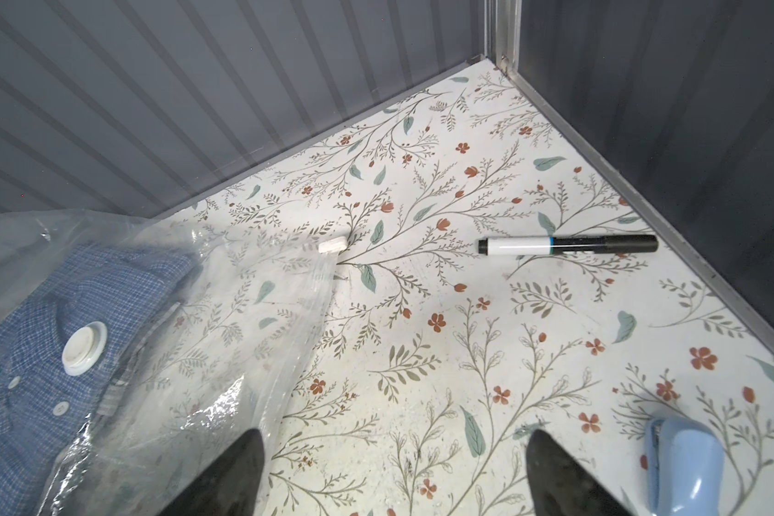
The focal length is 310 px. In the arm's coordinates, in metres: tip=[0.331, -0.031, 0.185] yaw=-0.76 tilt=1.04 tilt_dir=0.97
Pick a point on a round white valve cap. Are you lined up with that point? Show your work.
Round white valve cap: at (84, 346)
Where the gripper would land if lowered vertically: (461, 467)
Gap right in the image ≈ -0.373 m
Gap up in the image ≈ 0.098 m
Image right, in the arm's axes = (cos(yaw), sin(yaw)) = (cos(-0.76), sin(-0.76)) = (0.725, -0.689)
Image up, in the arm's axes = (-sin(yaw), cos(yaw)) = (0.689, 0.725)
Move = gap right * image right + gap up * image up = -0.373 * (0.725, -0.689) + 0.098 * (0.689, 0.725) = (-0.203, 0.328) m
New position = tip + move = (0.331, -0.031) + (-0.203, 0.328) = (0.128, 0.297) m
Distance to move = sqrt((-0.203)^2 + 0.328^2) = 0.386 m
Lined up (within 0.02 m)? 0.386 >= 0.02, so no
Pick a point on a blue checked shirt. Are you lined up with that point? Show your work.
Blue checked shirt: at (112, 284)
Where the gripper would land if lowered vertically: (461, 467)
Gap right in the image ≈ -0.379 m
Gap up in the image ≈ 0.167 m
Image right, in the arm's axes = (cos(yaw), sin(yaw)) = (cos(-0.76), sin(-0.76)) = (0.725, -0.689)
Image up, in the arm's axes = (-sin(yaw), cos(yaw)) = (0.689, 0.725)
Move = gap right * image right + gap up * image up = -0.379 * (0.725, -0.689) + 0.167 * (0.689, 0.725) = (-0.160, 0.382) m
New position = tip + move = (0.331, -0.031) + (-0.160, 0.382) = (0.171, 0.351) m
Distance to move = sqrt((-0.160)^2 + 0.382^2) = 0.414 m
Lined up (within 0.02 m)? 0.414 >= 0.02, so no
